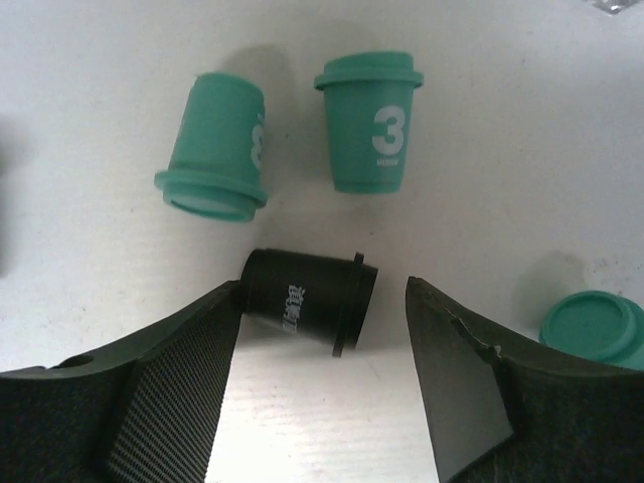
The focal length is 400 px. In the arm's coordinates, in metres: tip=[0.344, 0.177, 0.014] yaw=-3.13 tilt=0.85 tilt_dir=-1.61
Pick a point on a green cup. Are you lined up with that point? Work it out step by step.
Green cup: at (367, 88)
Going straight down, the gripper lands at: (309, 291)
Offset right in the image ≈ 0.018 m
Offset up in the image ≈ 0.067 m
Image right, in the arm's axes = (cos(yaw), sin(yaw)) = (cos(-3.13), sin(-3.13)) = (-1.000, -0.012)
Image up, in the arm's axes = (-sin(yaw), cos(yaw)) = (0.012, -1.000)
Move = offset right × image right + offset up × image up = 0.018 × (-1.000, -0.012) + 0.067 × (0.012, -1.000) = (-0.017, -0.067) m
New position = tip + move = (0.344, 0.177) + (-0.017, -0.067) = (0.327, 0.110) m
Length of the move = √((-0.017)² + (-0.067)²) = 0.069 m
Lined up (within 0.02 m)? 0.069 ≥ 0.02, so no
